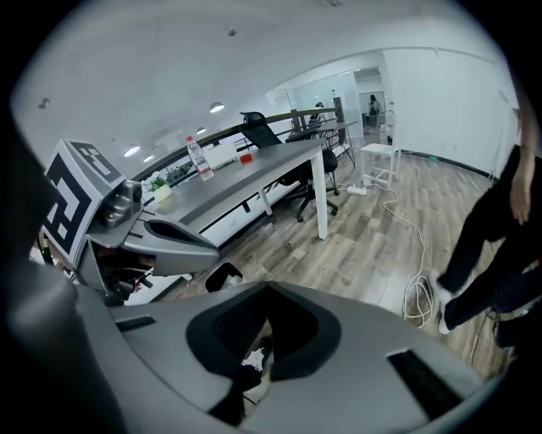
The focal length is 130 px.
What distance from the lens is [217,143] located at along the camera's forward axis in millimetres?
1022

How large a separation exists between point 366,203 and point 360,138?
11.478ft

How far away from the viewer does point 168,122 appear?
116.53 inches

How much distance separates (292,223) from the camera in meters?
1.26

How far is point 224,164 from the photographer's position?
79.0 centimetres

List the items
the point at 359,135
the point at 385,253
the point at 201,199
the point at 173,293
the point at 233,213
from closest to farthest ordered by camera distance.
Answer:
the point at 201,199, the point at 385,253, the point at 173,293, the point at 233,213, the point at 359,135

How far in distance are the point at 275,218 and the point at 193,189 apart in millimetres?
994

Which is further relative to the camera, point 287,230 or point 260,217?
point 260,217

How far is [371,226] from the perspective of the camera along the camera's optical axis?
90.0 centimetres

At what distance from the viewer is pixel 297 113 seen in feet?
4.54

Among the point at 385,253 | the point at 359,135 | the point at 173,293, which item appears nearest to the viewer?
the point at 385,253

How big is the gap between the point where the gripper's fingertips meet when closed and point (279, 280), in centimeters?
83.5

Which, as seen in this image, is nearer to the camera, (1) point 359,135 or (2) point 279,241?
(2) point 279,241

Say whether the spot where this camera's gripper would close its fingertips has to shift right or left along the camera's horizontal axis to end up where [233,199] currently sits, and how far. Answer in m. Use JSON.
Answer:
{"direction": "left", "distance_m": 0.102}

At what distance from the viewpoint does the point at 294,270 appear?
34.01 inches

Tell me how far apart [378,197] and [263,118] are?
1.45 meters

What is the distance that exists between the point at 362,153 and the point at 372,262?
124.7 cm

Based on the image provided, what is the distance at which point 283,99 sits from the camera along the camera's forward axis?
11.390 feet

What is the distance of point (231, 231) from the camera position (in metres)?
1.33

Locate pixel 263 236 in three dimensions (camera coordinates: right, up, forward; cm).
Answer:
(-4.7, -18.3, 124.7)

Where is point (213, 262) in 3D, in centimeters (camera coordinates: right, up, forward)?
(-6.0, -4.9, 13.0)

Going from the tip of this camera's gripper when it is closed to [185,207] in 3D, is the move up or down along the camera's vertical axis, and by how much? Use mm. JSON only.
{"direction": "up", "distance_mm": 84}

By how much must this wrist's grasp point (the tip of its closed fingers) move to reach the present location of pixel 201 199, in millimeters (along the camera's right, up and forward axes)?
(-191, 106, 245)

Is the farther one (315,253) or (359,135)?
(359,135)

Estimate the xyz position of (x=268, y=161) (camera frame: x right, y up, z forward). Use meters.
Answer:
(-0.002, 0.213, 0.465)

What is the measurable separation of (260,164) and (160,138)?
5219mm

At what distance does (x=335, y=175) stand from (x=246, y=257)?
5.458 feet
